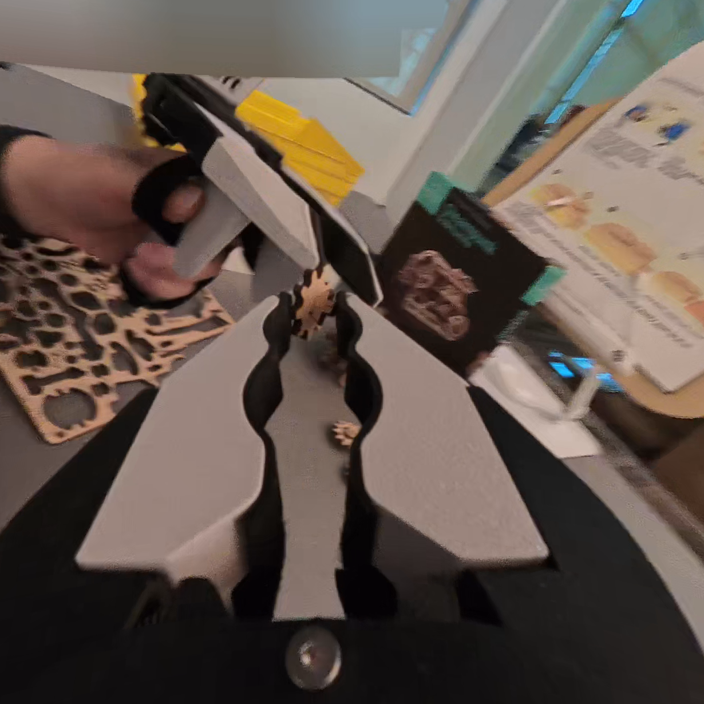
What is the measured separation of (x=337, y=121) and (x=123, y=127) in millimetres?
2907

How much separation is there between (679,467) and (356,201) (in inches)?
94.52

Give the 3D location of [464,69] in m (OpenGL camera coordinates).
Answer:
(0.804, 2.075, -3.341)

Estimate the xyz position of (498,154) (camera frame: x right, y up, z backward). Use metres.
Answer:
(1.099, 1.521, -3.536)

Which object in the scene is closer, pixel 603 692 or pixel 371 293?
pixel 603 692

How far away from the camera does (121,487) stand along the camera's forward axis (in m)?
0.072

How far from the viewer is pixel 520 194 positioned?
0.568 metres

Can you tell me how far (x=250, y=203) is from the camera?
15.9 centimetres

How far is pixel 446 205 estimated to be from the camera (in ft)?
1.711

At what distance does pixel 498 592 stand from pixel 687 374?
0.449 meters

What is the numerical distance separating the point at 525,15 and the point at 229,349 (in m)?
3.857

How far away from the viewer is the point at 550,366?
307.9 centimetres

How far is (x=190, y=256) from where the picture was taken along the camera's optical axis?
184 mm

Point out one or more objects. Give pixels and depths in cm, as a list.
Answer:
- small wooden gear (313, 301): 14.3 cm
- punched-out wooden sheet (56, 333): 28.5 cm
- black box (454, 280): 51.4 cm

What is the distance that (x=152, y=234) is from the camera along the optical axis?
224 millimetres

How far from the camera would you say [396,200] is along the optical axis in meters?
3.771
